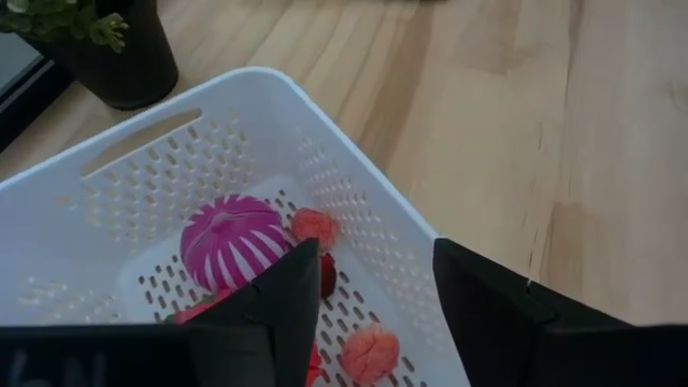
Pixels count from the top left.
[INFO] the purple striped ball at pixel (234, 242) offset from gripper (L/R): left by 65 millimetres
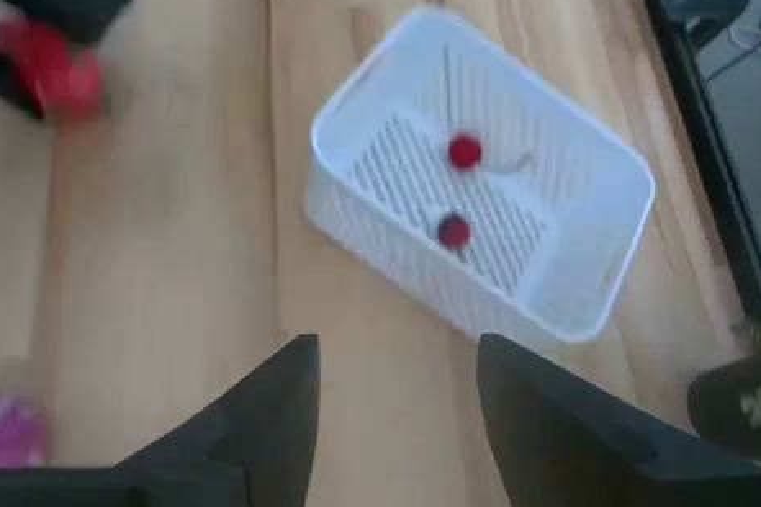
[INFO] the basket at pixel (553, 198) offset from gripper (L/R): right by 139 millimetres
